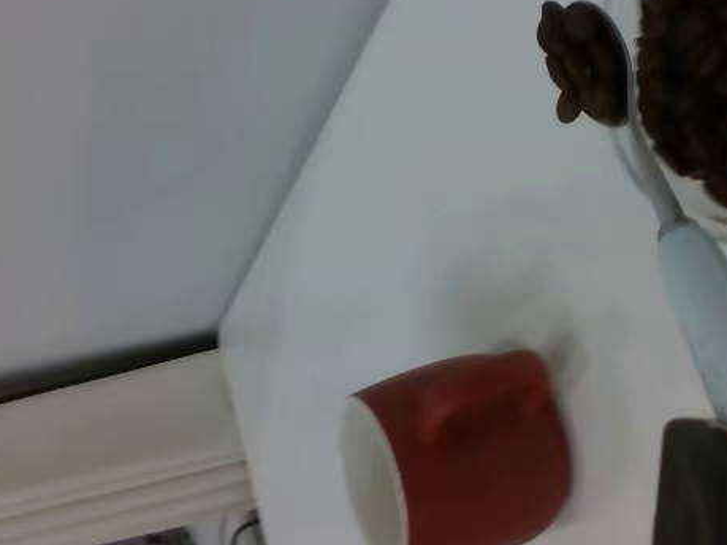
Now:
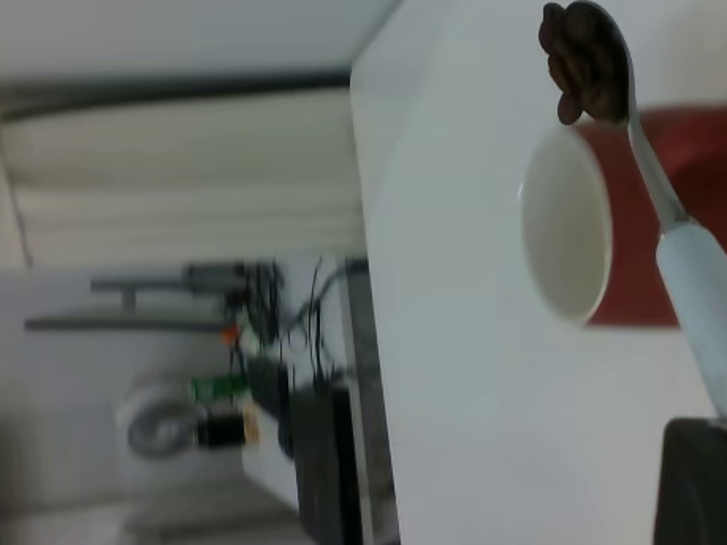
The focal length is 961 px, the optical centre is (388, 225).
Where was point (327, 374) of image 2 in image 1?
out of view
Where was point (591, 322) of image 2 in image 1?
out of view
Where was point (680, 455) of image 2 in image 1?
on the gripper
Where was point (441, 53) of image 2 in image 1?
[289, 315]
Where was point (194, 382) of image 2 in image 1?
out of view
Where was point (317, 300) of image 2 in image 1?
out of view
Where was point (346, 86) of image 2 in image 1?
[216, 347]
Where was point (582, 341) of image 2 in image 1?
out of view
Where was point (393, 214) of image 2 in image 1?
[274, 466]
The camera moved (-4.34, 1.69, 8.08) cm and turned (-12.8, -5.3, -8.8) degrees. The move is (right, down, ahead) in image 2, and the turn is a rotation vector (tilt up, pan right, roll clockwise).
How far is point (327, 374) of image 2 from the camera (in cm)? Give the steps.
Same point in image 1: out of view, so can't triangulate
Depth ≈ 147.7 cm
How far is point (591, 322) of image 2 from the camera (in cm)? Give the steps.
Same point in image 1: out of view, so can't triangulate
Depth ≈ 35.6 cm
